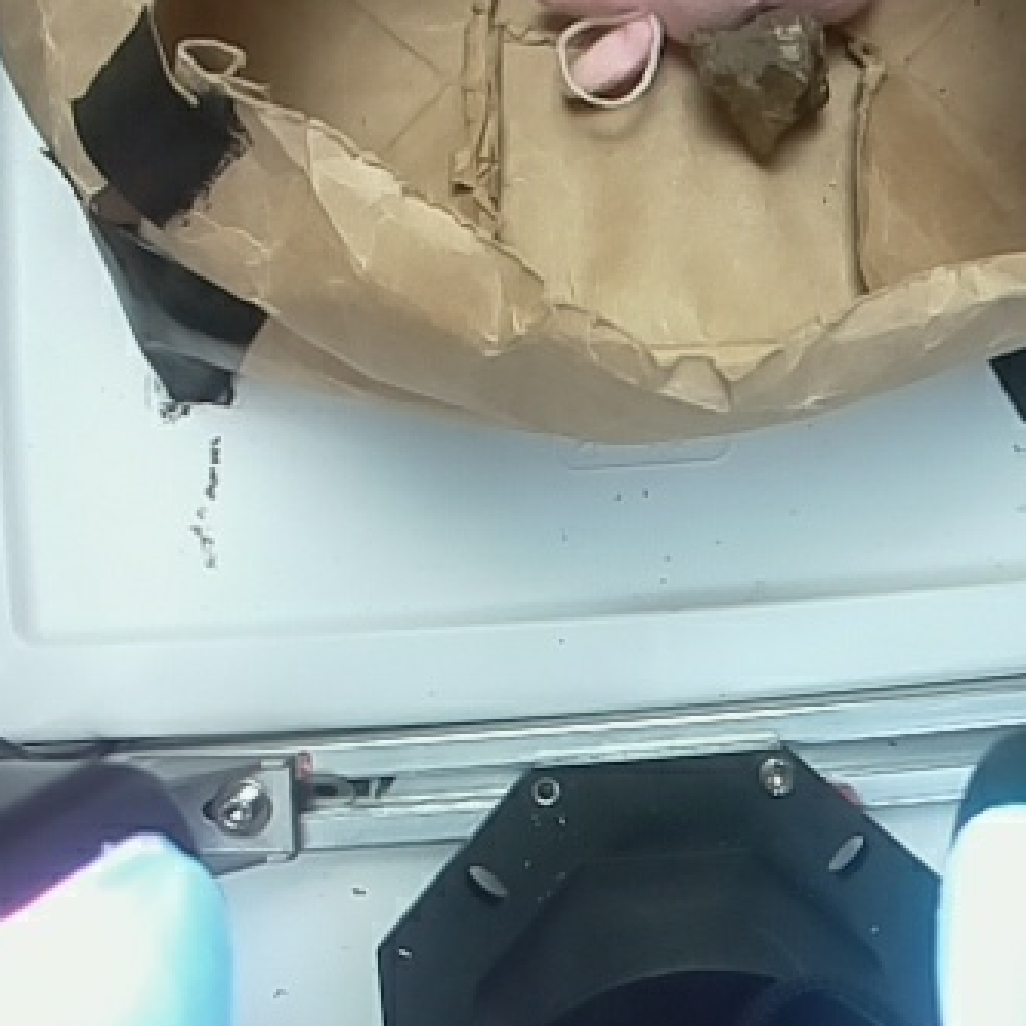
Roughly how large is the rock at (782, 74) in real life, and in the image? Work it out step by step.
Real size ≈ 3.0 cm
Edges: (716, 107), (824, 54)
Size in pixels = √((824 - 716)² + (107 - 54)²) = 120 px
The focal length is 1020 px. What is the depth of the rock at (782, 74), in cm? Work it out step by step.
Depth = focal length · real size / size in pixels = 1020 · 3.0 / 120 = 25.5 cm
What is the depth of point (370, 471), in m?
0.28
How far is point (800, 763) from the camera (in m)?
0.26
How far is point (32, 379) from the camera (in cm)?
28.9
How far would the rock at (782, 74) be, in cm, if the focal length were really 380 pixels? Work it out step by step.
Depth = focal length · real size / size in pixels = 380 · 3.0 / 120 = 9.5 cm
